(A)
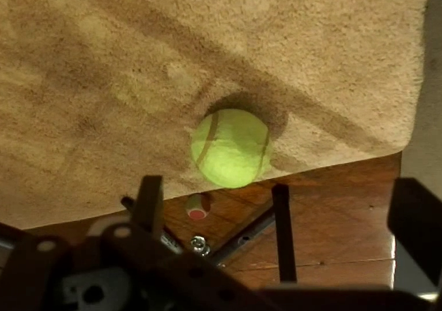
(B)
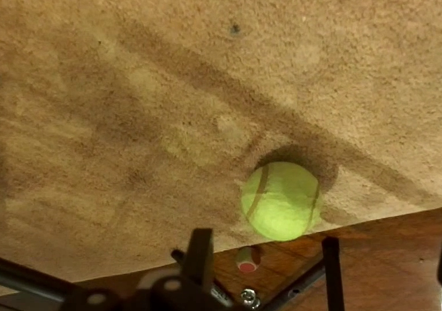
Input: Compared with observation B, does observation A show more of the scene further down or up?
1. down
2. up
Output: 1
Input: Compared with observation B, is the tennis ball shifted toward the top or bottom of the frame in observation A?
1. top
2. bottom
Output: 1
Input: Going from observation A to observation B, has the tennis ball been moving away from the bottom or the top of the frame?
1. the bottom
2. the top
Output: 2
